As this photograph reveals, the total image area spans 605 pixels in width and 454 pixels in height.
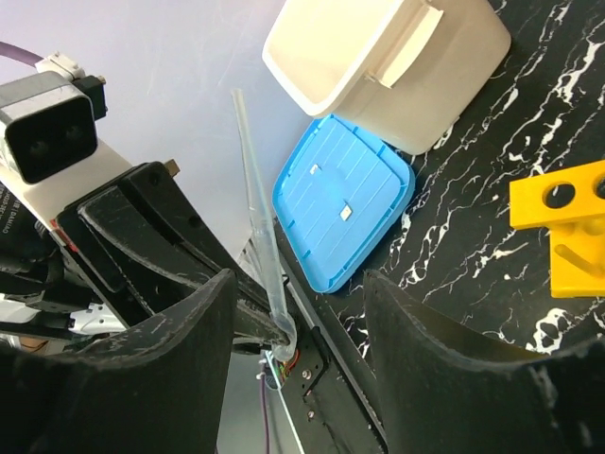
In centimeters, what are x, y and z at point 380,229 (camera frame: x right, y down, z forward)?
(10.2, -0.2, 50.9)

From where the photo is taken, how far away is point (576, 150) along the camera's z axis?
351mm

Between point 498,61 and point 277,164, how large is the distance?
463mm

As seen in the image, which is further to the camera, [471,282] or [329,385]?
[329,385]

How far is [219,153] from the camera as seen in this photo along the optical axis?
0.741 m

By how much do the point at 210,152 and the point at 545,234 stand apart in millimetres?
590

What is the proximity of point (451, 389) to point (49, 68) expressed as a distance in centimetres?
22.2

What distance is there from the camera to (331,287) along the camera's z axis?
21.91 inches

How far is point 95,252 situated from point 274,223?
62.7 cm

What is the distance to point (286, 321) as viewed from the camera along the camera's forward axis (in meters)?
0.192

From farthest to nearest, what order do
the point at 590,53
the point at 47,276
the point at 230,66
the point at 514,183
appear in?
the point at 230,66 → the point at 590,53 → the point at 514,183 → the point at 47,276

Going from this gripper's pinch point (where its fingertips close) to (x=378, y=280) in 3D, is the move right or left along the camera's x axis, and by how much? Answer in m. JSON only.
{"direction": "right", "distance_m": 0.026}

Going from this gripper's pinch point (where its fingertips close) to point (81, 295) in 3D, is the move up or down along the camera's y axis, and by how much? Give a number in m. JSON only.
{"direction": "down", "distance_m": 0.033}

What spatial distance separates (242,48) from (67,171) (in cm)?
54.3

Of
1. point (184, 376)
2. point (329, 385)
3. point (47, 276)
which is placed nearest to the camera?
point (184, 376)

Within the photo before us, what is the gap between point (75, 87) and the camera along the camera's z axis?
0.583ft

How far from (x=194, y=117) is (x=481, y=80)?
0.488 metres

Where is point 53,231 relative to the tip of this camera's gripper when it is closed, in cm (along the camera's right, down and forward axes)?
(-12.6, -1.9, 3.6)

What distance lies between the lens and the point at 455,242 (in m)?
0.428

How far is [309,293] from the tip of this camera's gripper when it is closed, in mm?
486

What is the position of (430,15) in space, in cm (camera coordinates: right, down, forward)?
(12.2, -21.1, 35.8)

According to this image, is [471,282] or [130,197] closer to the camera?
[130,197]

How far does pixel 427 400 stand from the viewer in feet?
0.235

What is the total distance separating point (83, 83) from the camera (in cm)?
18.7

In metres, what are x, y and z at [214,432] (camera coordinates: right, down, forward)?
(-0.026, 0.058, 0.106)

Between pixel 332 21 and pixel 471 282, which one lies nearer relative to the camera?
pixel 471 282

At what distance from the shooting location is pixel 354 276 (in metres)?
0.547
